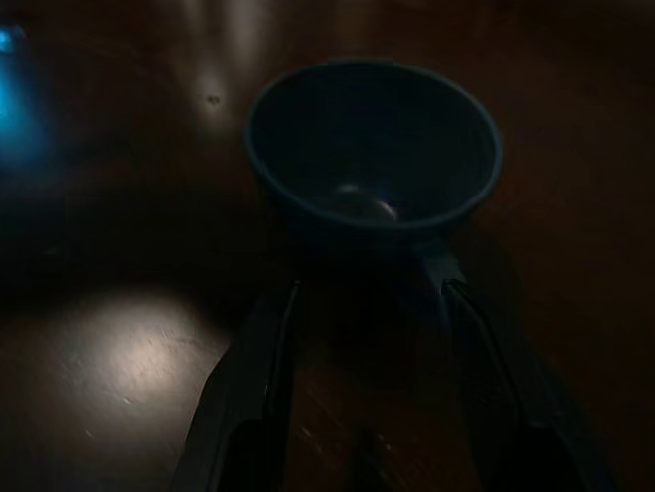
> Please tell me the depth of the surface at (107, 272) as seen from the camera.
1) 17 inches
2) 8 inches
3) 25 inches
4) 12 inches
2
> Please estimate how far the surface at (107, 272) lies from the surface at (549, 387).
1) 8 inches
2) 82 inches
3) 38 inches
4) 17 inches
1
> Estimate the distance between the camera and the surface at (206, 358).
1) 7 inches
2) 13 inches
1
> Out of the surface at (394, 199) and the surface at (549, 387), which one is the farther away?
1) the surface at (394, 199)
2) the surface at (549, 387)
1
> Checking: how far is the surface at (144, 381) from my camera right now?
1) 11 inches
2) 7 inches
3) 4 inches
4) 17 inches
2
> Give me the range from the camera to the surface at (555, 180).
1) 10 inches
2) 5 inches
1
